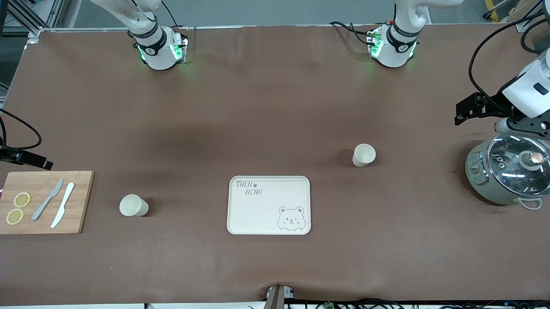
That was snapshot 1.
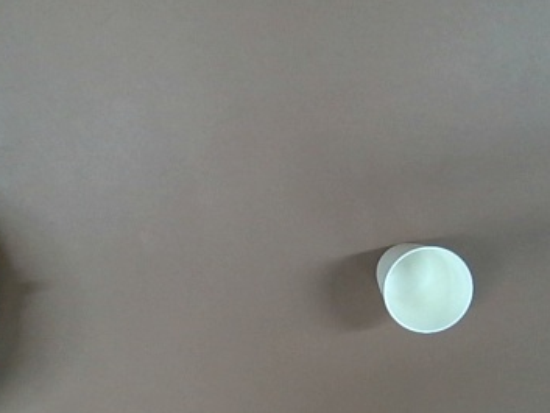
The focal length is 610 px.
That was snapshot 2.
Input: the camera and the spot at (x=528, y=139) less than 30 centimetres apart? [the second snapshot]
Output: no
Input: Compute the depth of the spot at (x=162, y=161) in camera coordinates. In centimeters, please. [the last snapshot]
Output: 58.4 centimetres
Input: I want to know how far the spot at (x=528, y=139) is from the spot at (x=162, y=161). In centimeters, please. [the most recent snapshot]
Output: 35.4 centimetres
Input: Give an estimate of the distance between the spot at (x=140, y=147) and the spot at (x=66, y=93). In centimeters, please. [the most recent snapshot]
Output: 8.6 centimetres
